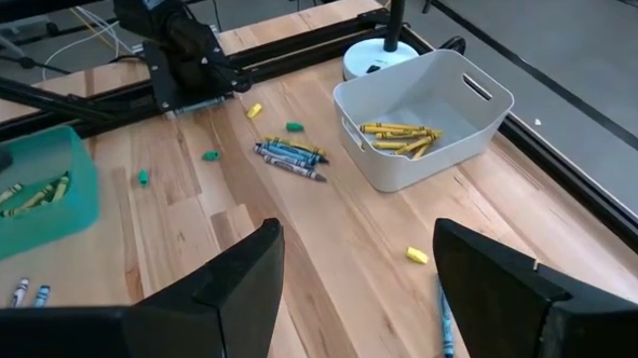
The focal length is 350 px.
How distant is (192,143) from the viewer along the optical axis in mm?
508

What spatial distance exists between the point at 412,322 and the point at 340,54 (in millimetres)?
457

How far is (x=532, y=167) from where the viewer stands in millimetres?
444

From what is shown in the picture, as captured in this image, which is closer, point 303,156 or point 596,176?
point 303,156

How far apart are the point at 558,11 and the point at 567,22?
0.454 feet

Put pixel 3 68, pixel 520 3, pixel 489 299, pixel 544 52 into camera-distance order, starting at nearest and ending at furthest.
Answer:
pixel 489 299, pixel 544 52, pixel 3 68, pixel 520 3

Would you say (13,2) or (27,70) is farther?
(27,70)

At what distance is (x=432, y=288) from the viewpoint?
0.36 metres

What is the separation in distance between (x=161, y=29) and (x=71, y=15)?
2.73 meters

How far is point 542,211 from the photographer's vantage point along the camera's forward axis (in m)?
0.41

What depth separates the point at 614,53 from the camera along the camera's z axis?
1.92 meters

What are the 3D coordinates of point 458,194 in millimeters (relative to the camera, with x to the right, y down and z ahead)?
(173, 19, 427)

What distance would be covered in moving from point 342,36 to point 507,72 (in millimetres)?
1613

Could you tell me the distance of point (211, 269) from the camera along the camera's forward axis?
71 millimetres

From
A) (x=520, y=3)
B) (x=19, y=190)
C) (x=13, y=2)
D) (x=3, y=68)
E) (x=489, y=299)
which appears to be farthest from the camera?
(x=520, y=3)

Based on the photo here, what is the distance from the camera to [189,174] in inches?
18.69

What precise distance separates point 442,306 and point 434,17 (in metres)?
2.33

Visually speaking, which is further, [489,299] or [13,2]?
[13,2]

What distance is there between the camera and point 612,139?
1.55 meters

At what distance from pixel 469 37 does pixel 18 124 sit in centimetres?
222.1

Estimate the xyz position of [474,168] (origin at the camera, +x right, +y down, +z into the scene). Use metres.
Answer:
(0.204, -0.013, 0.449)

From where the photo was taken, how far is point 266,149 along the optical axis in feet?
1.59

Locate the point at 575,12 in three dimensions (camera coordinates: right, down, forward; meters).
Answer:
(1.690, -1.098, 2.200)
